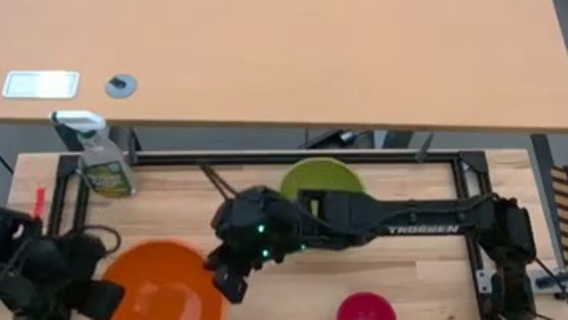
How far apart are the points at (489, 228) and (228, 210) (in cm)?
35.1
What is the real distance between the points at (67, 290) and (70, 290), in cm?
0.5
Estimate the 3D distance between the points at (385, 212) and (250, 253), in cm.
20.4
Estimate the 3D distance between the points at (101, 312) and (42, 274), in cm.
9.8
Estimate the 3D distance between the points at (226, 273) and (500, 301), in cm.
51.3
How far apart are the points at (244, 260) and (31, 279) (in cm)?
30.0
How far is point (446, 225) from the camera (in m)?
0.655
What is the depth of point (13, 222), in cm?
66.8
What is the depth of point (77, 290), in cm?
75.8
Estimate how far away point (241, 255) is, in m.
0.752
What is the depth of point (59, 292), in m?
0.742
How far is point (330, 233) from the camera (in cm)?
65.6
